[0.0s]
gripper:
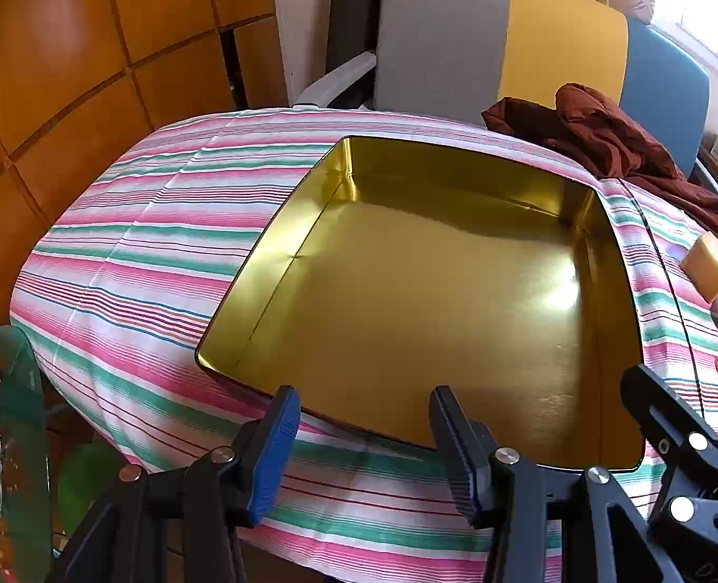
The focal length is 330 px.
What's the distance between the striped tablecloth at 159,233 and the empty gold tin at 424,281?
I get 0.298 meters.
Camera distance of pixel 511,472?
Close to 0.065 meters.
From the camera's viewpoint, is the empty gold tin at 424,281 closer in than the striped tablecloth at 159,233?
yes
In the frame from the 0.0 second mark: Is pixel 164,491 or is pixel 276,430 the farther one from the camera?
My answer is pixel 276,430.
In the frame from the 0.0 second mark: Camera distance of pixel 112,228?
It's roughly 0.343 meters from the lens.
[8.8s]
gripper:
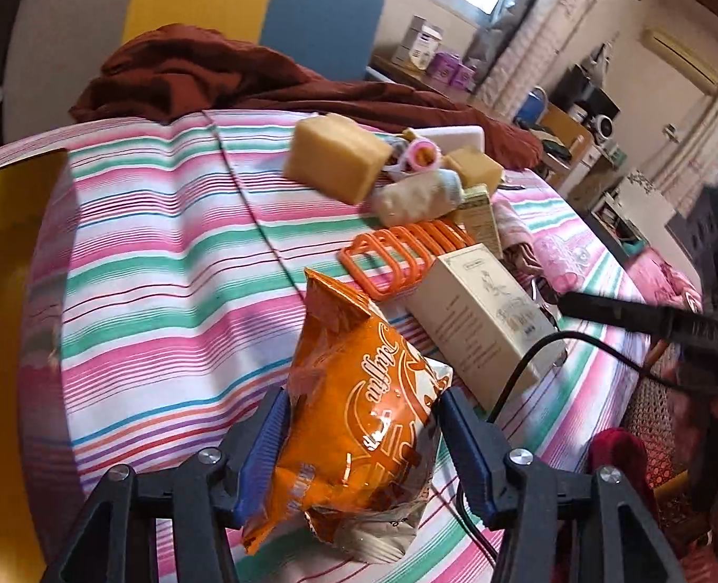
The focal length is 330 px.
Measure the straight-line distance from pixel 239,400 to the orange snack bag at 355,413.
They're about 0.079 meters apart.
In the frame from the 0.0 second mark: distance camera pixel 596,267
That's 0.239 meters.
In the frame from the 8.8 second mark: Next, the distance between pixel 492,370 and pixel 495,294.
Straight line: 0.048 meters.
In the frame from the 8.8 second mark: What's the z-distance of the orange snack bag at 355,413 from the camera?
It's roughly 0.097 meters from the lens.
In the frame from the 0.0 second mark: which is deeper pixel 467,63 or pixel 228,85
Pixel 228,85 is more distant.
